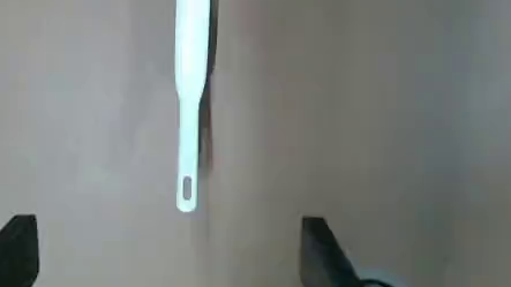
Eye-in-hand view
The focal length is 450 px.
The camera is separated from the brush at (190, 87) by 0.538 m.
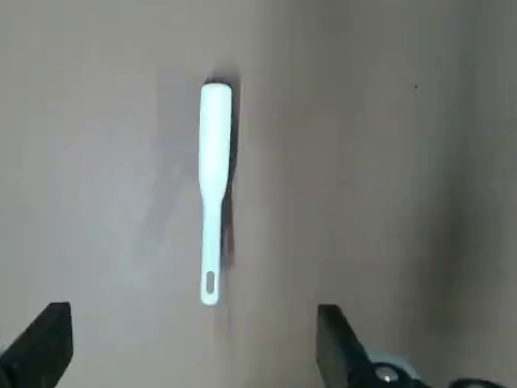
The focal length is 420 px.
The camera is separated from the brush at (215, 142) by 0.528 m.
